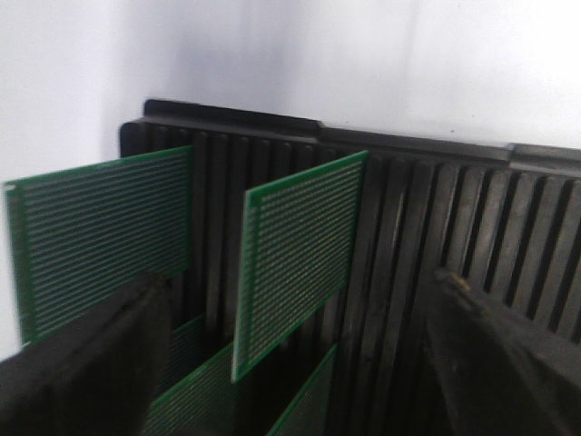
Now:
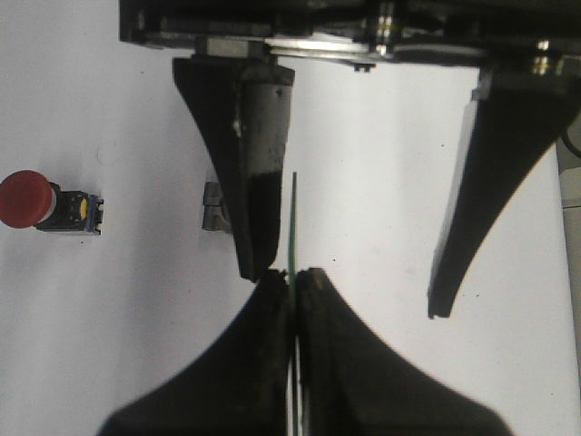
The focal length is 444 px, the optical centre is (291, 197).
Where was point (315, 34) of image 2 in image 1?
moved
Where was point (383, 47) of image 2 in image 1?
moved
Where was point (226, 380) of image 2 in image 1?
on the gripper
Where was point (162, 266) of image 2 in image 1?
out of view
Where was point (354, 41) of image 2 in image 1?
moved
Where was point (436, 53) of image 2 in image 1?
moved
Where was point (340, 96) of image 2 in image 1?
out of view
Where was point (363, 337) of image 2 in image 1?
on the gripper
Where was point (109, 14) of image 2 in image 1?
out of view
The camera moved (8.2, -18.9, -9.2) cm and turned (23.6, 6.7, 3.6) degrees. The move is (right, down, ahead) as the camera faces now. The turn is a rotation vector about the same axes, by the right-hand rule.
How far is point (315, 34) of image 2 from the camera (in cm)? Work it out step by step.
In image 1: it moved, so can't triangulate
Depth by eye ≈ 13.1 cm
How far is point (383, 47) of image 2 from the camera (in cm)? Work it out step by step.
In image 1: it moved, so can't triangulate
Depth by eye ≈ 12.7 cm
